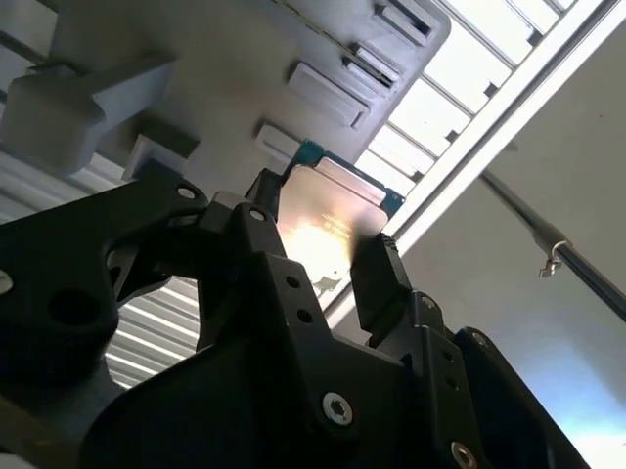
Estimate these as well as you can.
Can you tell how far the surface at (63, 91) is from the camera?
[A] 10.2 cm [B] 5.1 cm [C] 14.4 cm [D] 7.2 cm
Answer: C
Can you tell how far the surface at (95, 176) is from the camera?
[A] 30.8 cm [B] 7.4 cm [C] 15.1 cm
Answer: A
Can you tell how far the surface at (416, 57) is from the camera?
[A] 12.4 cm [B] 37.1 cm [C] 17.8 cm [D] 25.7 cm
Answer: D
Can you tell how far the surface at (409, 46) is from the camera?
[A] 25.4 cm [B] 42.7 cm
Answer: A
